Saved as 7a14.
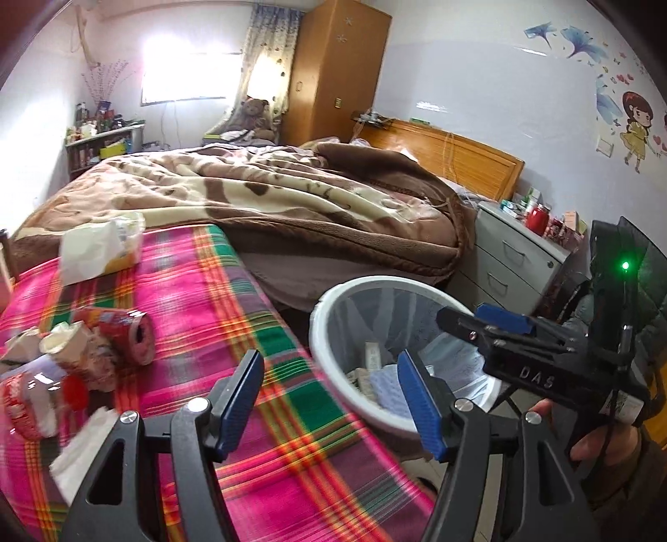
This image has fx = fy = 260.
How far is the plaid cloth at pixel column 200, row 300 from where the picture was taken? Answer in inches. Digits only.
10.6
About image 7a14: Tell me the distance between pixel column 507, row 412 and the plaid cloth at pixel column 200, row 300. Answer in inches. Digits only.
41.9
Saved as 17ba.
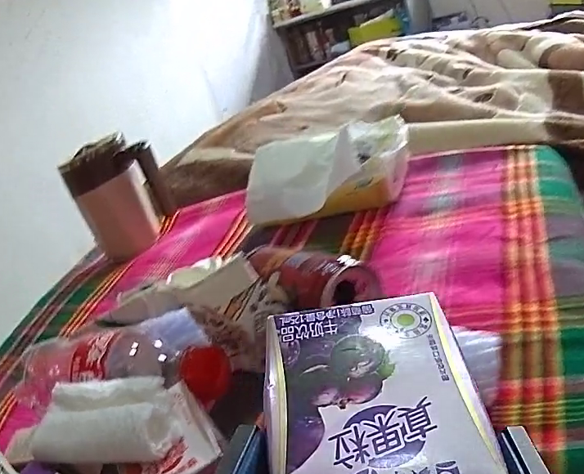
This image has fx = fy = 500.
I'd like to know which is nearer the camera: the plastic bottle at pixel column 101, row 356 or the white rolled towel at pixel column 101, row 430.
white rolled towel
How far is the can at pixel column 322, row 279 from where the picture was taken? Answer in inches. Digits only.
10.5
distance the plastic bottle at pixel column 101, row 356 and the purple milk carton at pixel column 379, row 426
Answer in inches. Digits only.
8.4
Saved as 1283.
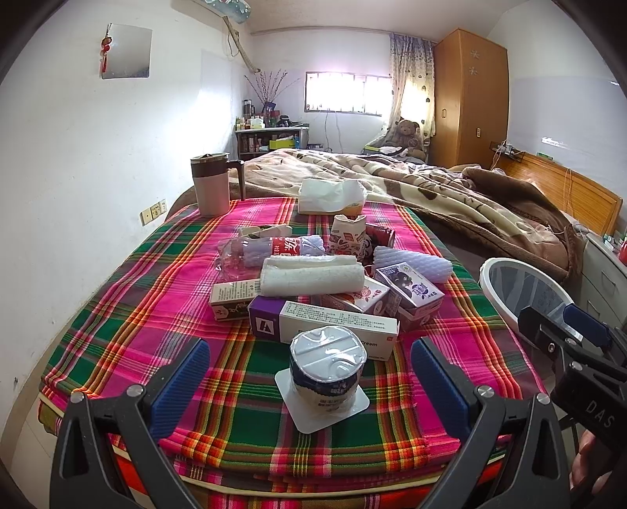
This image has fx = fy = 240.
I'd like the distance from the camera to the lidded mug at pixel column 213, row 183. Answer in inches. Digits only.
18.0
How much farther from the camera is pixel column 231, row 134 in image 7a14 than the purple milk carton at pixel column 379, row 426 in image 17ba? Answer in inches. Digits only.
71.2
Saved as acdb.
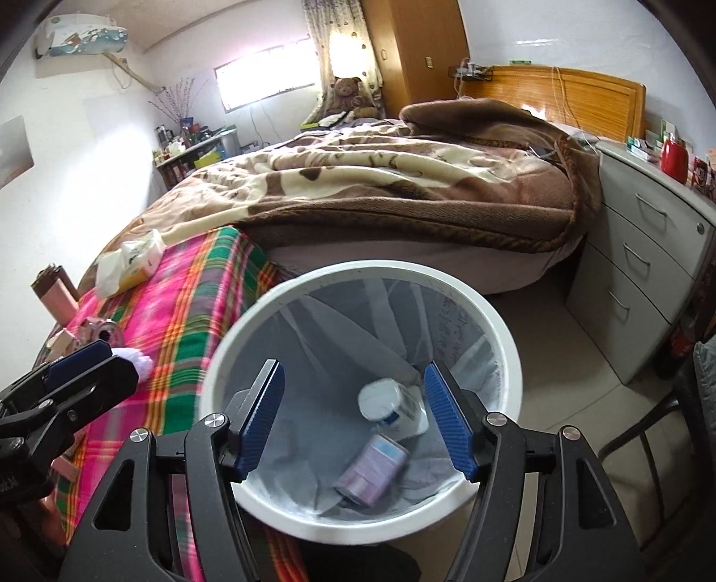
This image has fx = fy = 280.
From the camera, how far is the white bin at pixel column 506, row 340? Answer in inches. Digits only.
6.7
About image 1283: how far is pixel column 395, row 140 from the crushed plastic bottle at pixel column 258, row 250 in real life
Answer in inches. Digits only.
102.8
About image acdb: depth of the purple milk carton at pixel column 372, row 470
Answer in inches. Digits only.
8.1
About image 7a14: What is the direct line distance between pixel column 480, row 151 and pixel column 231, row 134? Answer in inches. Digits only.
79.1
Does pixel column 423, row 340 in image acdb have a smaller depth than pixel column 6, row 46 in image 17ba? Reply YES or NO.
YES
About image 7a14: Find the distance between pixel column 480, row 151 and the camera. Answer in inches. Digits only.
41.6
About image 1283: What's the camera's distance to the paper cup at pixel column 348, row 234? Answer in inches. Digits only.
11.6
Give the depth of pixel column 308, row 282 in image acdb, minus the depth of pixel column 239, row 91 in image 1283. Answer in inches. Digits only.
-67.3
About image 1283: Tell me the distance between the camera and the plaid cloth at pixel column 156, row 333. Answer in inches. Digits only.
8.7
